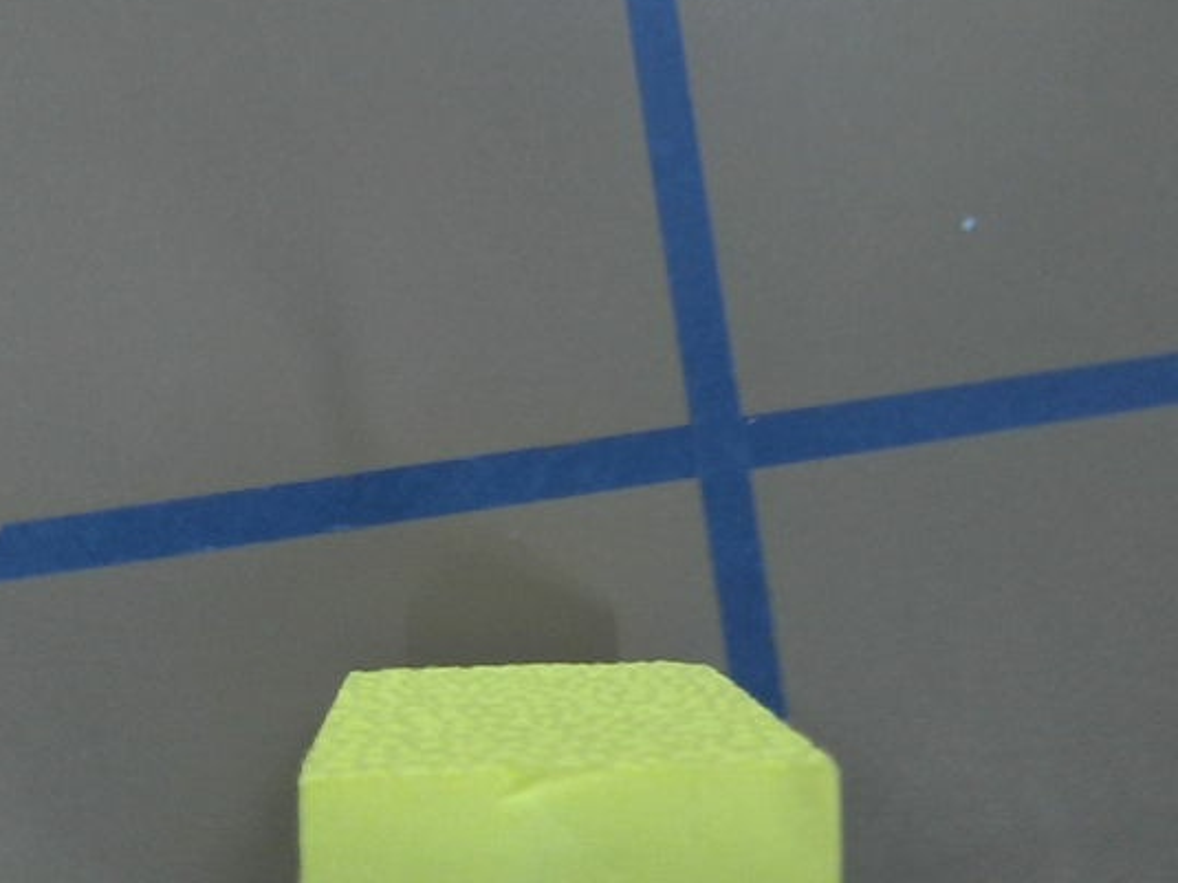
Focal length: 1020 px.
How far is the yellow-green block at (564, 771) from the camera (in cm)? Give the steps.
Actual size: about 6.1 cm
Opposite edges: (300, 771), (837, 771)
Apparent size = 837 - 300 = 537 px
Depth = focal length * actual size / apparent size = 1020 * 6.1 / 537 = 11.6 cm
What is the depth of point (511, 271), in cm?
19.6
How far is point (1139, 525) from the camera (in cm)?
20.0
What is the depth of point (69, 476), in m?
0.19
